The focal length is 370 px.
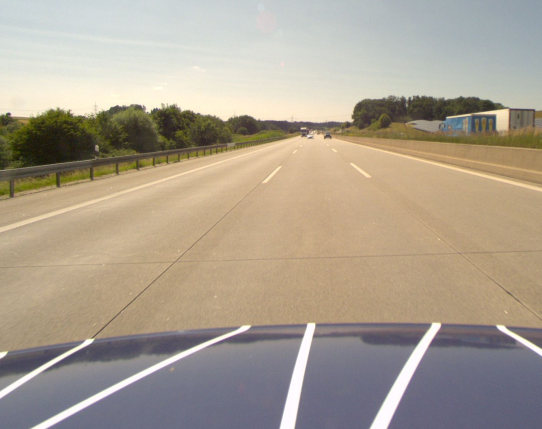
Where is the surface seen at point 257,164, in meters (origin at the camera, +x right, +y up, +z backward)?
(-0.68, 2.84, -20.87)

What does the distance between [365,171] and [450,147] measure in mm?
4474

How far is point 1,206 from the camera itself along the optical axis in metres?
10.9

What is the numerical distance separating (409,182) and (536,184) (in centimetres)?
346

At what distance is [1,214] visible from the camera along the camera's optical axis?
9.79m

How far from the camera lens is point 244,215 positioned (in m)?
8.07

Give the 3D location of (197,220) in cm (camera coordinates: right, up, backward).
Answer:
(-141, -7, -784)

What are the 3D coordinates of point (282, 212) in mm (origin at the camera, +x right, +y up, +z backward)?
(286, 58, -8044)

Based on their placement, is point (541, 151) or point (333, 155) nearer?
point (541, 151)

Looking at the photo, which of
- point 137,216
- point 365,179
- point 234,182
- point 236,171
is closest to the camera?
point 137,216

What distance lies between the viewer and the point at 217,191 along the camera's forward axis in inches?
455

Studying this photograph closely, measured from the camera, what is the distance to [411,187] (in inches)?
406

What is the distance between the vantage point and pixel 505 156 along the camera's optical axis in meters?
11.0

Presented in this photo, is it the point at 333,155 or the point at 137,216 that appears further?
the point at 333,155

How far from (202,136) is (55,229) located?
56.7 m

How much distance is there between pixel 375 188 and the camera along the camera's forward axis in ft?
34.1

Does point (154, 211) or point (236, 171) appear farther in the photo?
point (236, 171)

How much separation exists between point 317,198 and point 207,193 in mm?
3649

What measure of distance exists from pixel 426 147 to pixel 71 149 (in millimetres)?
44609

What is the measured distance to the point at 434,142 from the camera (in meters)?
18.6

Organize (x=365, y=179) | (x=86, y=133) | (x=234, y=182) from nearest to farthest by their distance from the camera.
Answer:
1. (x=365, y=179)
2. (x=234, y=182)
3. (x=86, y=133)

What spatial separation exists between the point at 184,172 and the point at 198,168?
69.4 inches

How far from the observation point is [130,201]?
34.6 feet
